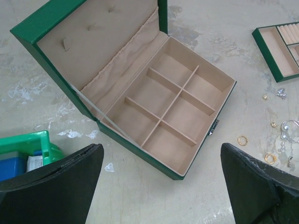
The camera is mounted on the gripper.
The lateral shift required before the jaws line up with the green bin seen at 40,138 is eighteen centimetres left.
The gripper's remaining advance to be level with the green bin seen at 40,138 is eight centimetres.
